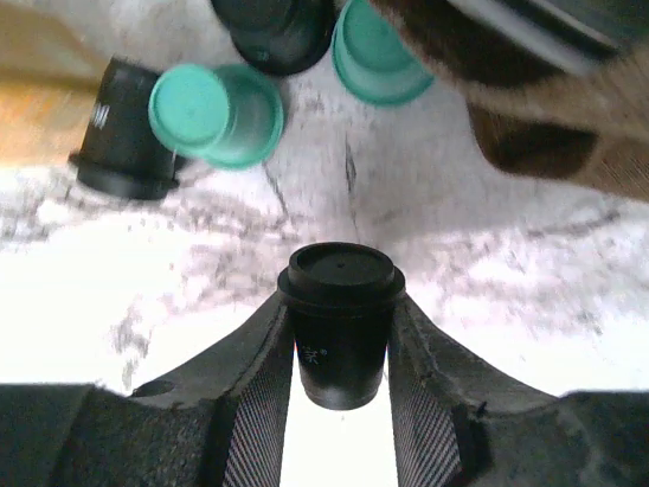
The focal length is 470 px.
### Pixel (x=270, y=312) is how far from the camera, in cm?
12.0

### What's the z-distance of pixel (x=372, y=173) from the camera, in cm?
16.8

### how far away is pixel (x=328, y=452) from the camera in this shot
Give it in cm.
19.7

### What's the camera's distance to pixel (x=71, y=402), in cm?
3.6

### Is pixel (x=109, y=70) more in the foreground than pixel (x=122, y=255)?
yes

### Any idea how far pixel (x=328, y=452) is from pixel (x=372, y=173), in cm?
11.9

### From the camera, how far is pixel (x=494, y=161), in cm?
15.1

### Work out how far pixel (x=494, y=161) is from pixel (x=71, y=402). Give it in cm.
14.3

